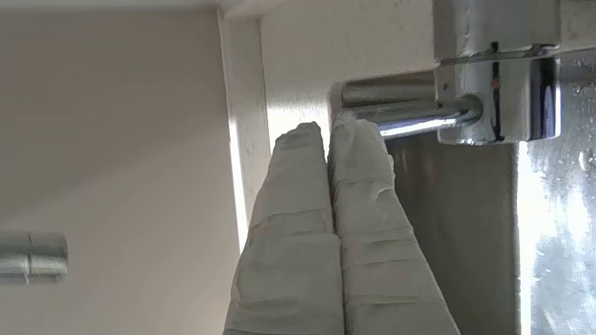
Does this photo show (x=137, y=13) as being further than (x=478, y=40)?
Yes

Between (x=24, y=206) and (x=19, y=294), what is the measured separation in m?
0.095

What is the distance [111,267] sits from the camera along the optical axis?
53.8 cm

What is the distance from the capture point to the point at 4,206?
0.490m

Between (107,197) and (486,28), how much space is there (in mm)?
459

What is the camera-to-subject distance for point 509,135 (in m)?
0.184

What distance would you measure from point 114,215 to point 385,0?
1.212 ft

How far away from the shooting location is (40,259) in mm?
232

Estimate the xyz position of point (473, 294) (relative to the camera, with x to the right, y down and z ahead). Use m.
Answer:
(0.189, 0.137, 0.533)

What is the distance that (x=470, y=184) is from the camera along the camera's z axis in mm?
524

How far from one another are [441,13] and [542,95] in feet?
0.154

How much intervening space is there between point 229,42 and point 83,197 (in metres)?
0.238

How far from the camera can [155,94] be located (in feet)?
1.777

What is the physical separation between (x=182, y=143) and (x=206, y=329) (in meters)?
0.230

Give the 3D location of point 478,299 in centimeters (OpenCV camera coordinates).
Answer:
(19.5, 14.4, 53.4)

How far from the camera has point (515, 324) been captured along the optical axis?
53.7 cm

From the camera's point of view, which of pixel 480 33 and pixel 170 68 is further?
pixel 170 68

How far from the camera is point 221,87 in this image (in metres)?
0.568

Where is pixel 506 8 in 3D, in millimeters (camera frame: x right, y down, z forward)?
(73, -55, 172)

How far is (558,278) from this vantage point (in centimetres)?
48.3

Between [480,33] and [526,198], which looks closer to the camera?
[480,33]
